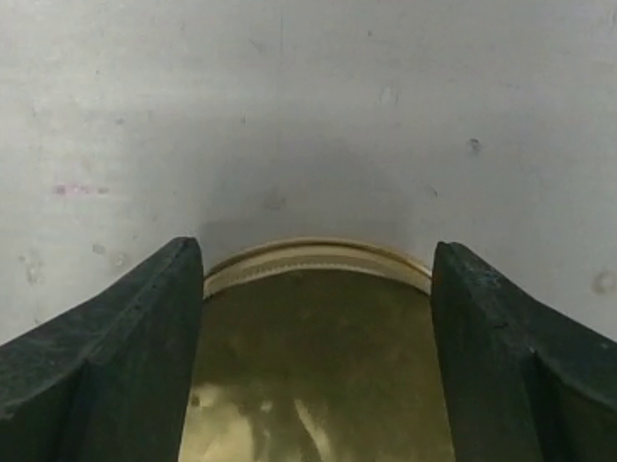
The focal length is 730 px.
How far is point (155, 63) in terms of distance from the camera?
0.144 meters

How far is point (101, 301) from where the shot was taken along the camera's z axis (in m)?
0.109

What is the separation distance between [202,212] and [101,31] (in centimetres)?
4.2

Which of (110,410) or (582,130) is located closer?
(110,410)

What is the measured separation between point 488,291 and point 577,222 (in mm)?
60

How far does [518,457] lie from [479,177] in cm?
8.1

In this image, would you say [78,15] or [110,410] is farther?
[78,15]

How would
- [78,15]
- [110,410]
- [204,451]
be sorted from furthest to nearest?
[204,451]
[78,15]
[110,410]

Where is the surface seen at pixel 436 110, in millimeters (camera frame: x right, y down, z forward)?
(27, -25, 150)

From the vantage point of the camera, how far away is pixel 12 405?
6.8cm

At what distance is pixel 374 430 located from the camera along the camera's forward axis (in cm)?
16.7

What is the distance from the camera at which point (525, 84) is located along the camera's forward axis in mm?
148

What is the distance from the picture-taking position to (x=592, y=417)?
0.063 meters

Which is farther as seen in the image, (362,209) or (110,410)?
(362,209)

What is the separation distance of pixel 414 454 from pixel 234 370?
4.6cm

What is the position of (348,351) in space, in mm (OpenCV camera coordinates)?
(9, 26, 161)

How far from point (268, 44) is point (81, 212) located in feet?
0.174

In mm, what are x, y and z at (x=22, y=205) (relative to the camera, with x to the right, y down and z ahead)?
(-60, -5, 154)

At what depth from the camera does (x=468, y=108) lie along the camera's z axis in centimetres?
15.0

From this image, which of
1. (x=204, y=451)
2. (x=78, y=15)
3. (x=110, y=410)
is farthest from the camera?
(x=204, y=451)

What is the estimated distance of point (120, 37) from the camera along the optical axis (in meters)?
0.142

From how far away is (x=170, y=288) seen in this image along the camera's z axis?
11.9 centimetres

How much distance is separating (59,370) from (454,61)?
9.9 centimetres
